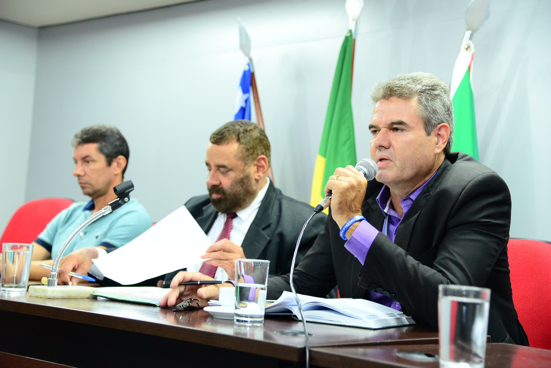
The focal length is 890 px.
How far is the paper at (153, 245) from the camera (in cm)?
233.0
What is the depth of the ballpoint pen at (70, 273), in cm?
227.0
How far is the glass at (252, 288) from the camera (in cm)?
175.5
